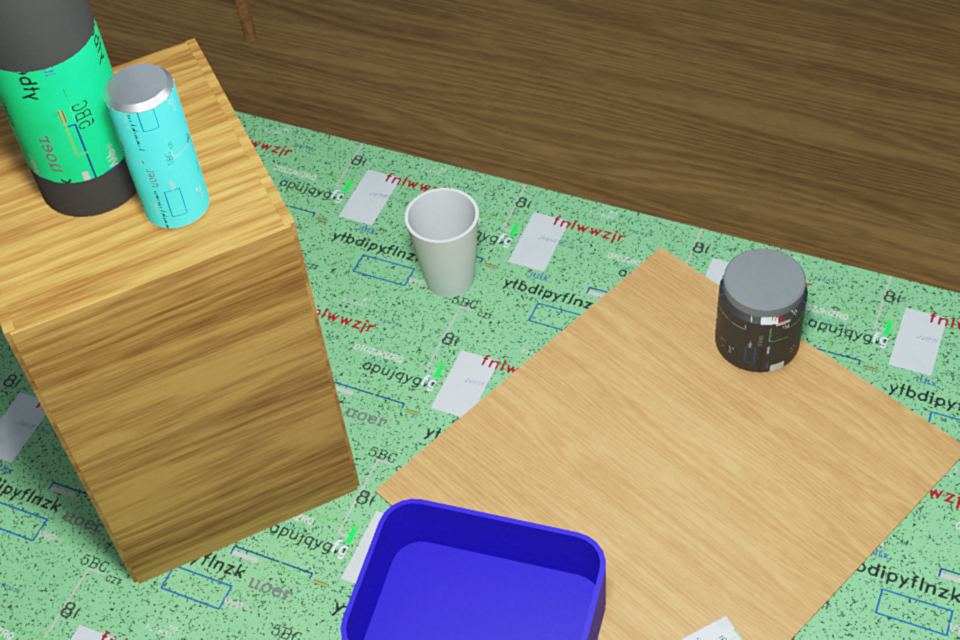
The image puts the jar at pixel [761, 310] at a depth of 144 cm.
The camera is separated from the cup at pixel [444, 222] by 161 cm.
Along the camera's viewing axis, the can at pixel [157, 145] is 110 cm out.
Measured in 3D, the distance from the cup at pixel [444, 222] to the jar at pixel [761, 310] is 37 cm.
